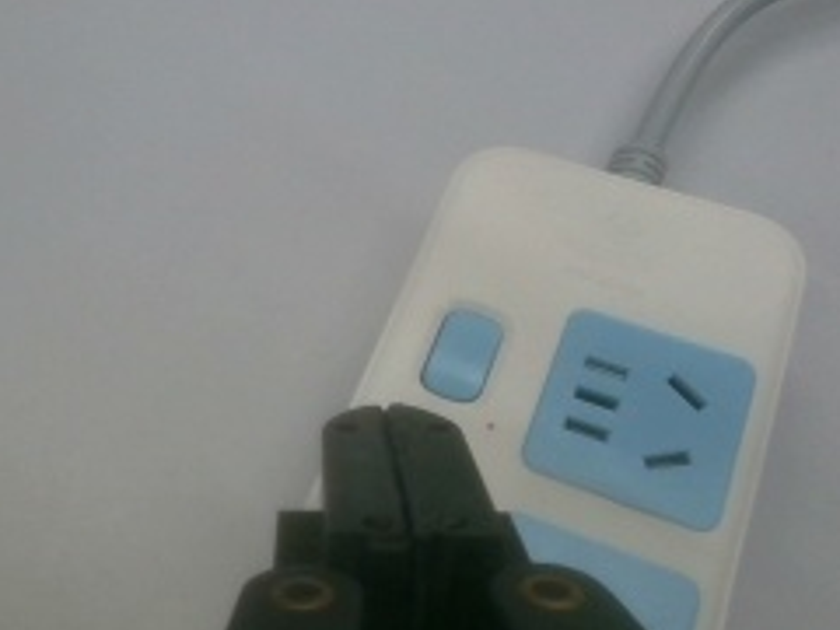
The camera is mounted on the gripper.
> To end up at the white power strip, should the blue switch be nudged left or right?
Right
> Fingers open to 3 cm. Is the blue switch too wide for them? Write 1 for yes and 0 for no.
0
